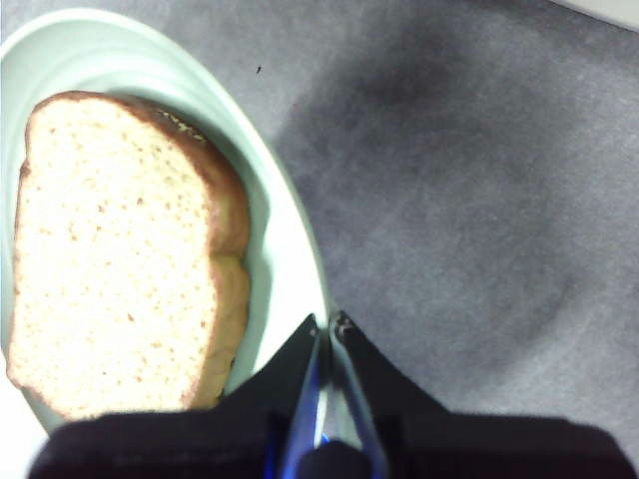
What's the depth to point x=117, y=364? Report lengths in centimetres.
approx. 17.6 centimetres
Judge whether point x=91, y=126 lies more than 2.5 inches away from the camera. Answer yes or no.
yes
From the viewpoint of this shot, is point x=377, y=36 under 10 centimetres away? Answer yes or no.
no
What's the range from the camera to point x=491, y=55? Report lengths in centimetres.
approx. 24.1 centimetres
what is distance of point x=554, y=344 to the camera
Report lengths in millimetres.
approx. 214 millimetres
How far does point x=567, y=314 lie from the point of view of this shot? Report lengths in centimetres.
approx. 21.3 centimetres
